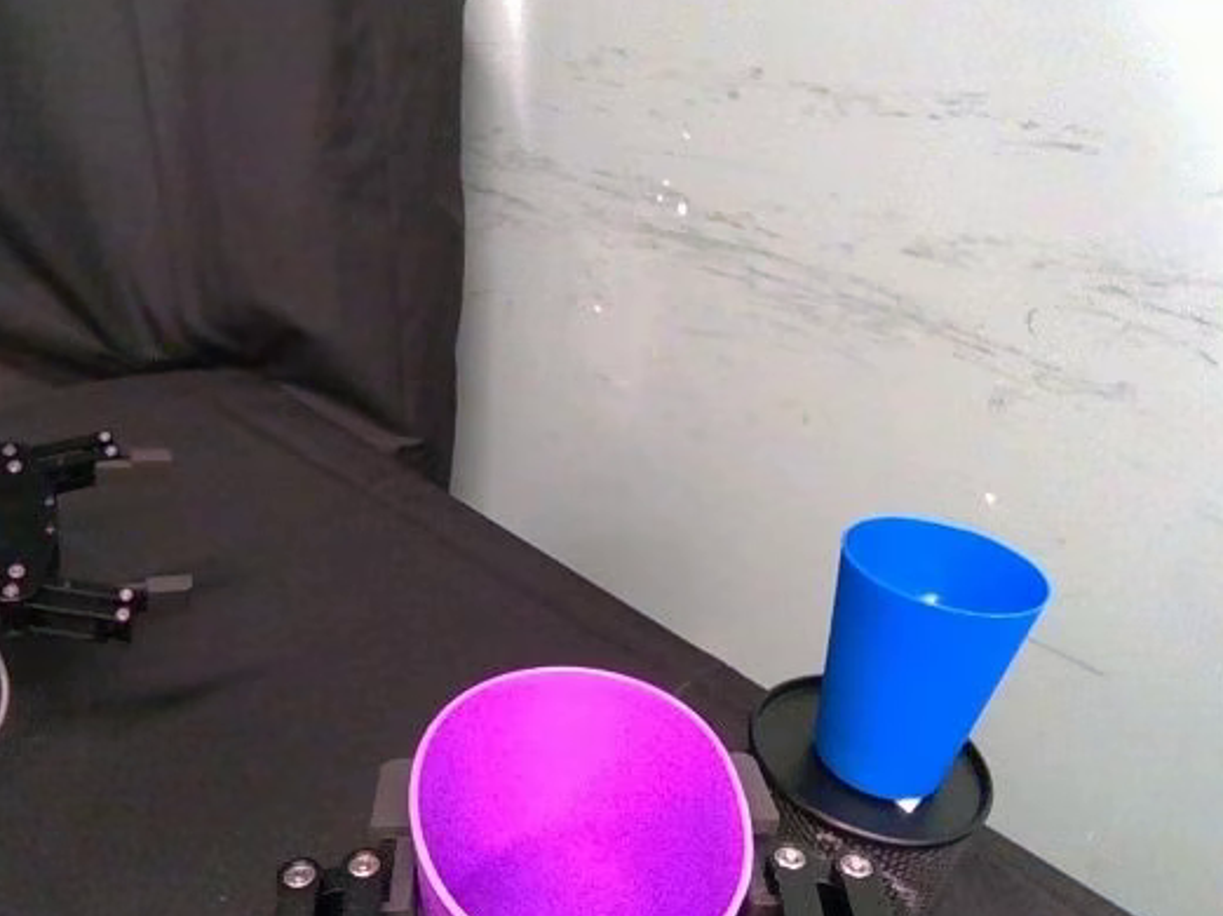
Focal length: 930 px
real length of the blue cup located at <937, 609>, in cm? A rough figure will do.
around 9 centimeters

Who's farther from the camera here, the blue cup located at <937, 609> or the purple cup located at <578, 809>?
the blue cup

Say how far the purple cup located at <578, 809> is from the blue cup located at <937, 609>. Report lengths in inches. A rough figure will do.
around 6 inches

